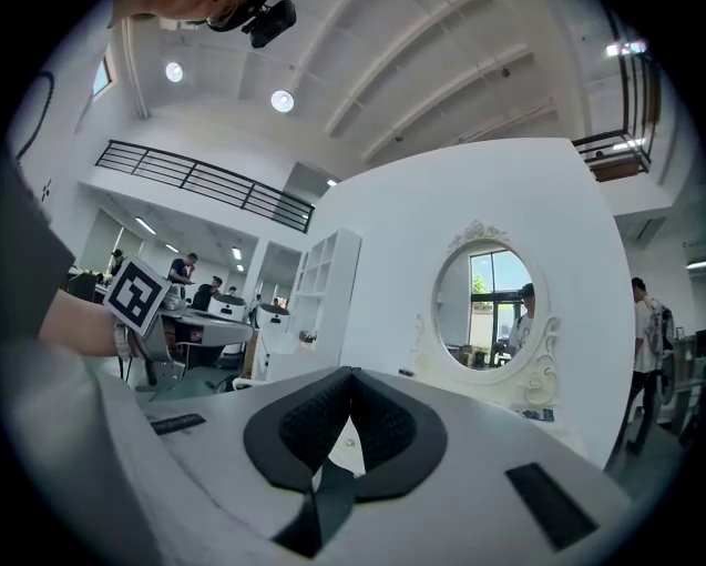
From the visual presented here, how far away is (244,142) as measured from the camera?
316.6 centimetres

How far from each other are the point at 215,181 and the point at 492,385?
494.6 cm

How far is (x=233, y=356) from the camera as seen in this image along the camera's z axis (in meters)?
2.07

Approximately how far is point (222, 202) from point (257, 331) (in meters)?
2.75

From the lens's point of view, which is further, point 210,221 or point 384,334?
point 210,221

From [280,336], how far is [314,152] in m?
5.09

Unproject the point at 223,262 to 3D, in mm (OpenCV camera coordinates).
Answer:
(-4399, -689, 4836)

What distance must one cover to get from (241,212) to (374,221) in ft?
10.02

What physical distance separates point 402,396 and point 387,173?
1.95 m

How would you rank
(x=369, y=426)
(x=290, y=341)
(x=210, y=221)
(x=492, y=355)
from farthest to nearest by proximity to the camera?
(x=210, y=221), (x=290, y=341), (x=492, y=355), (x=369, y=426)

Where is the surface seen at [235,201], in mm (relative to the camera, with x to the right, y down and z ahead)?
(-2556, -1768, 2989)

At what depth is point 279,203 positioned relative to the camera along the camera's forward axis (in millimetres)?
3572

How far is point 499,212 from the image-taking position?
23.51 inches

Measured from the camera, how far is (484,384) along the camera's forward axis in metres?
0.48

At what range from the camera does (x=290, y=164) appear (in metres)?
3.87

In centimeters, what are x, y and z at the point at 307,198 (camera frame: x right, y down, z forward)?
(-132.1, -246.5, 446.6)

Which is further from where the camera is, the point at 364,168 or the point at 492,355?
the point at 364,168

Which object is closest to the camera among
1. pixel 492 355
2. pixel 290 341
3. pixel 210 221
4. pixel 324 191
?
pixel 492 355

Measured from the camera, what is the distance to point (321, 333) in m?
1.30

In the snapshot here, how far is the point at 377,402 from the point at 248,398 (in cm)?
6.6

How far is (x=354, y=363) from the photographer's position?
119.9 centimetres

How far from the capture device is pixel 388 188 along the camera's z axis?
4.806 ft
